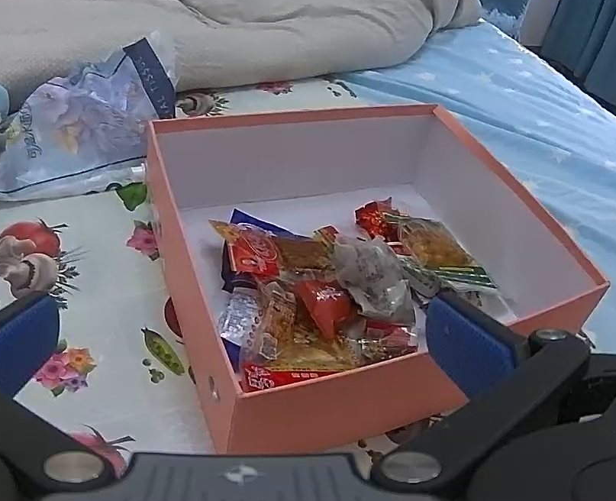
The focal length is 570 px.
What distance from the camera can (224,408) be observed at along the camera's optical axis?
1.201ft

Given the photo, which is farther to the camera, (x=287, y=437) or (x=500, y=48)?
(x=500, y=48)

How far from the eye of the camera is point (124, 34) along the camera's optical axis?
722 millimetres

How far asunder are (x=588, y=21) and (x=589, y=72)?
0.788 ft

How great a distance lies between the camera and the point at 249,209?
24.72 inches

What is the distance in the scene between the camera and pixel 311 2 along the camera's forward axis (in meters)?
0.92

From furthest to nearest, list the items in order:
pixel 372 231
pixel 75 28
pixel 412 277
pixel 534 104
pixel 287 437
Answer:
pixel 534 104 > pixel 75 28 > pixel 372 231 > pixel 412 277 > pixel 287 437

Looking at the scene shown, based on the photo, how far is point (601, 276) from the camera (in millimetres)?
457

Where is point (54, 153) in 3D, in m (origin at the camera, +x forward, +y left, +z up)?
(0.585, 0.280, 0.102)

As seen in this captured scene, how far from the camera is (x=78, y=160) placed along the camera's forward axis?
598 millimetres

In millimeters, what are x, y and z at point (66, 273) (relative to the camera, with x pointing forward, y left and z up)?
(517, 229, -26)

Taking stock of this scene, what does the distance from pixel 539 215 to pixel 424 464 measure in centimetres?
50.7

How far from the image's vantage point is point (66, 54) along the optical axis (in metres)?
0.65

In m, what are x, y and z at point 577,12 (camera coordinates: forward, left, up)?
(2.356, -1.325, 1.074)

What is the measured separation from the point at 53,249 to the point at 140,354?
0.15 meters

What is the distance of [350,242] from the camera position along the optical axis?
1.725 feet

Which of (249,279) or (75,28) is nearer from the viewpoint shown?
(249,279)

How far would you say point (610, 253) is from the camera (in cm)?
67.9

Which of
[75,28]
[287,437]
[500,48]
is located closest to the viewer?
[287,437]

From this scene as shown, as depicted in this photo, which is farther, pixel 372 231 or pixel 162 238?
pixel 372 231

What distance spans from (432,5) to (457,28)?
0.17 m

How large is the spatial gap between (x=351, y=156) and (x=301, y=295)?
0.700ft

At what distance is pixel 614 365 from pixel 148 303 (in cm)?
47.1
